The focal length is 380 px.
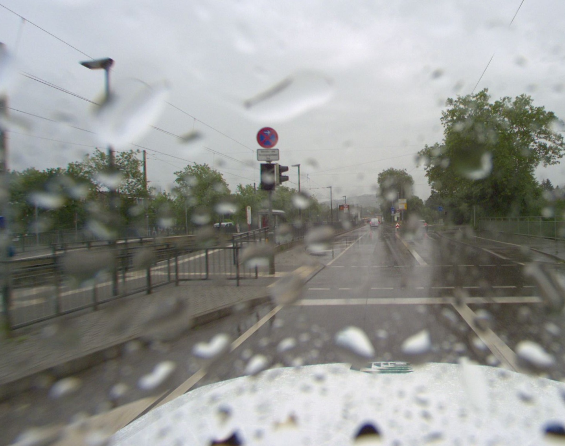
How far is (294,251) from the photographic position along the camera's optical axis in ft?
58.8

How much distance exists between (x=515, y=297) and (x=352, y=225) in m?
56.2

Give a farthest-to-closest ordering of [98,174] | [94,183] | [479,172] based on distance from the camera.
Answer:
[94,183]
[98,174]
[479,172]

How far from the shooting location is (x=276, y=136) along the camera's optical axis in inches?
431

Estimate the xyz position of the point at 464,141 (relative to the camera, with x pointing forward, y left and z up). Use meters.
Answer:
(36.42, -18.94, 8.46)

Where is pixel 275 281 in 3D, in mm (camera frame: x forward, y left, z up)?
(9629, 73, -1401)

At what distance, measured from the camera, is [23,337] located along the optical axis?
5611mm

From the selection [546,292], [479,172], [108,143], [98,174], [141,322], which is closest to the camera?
[141,322]

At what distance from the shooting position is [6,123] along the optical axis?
7.98 m

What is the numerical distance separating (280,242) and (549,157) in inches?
1138

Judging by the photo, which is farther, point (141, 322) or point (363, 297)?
point (363, 297)

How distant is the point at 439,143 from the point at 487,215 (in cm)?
905

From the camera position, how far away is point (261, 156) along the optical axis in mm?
10924

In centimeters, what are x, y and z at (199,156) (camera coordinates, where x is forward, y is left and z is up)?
(1081, 203, 174)

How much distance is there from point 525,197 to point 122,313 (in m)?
34.6

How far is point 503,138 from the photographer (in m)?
30.1

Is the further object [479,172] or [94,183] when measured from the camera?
[94,183]

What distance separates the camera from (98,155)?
52.9 meters

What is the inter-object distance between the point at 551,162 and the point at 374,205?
26.1 metres

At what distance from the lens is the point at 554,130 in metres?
30.1

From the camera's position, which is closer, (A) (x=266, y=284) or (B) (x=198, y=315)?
(B) (x=198, y=315)

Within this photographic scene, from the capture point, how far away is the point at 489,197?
3430 centimetres

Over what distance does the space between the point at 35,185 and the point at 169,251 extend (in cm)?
3871
